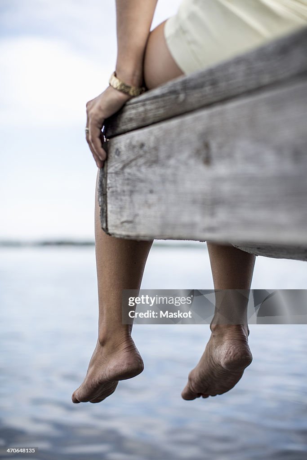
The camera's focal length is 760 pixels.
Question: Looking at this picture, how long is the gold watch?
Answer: ~0.06m.

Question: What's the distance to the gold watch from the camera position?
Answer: ~1.37m.

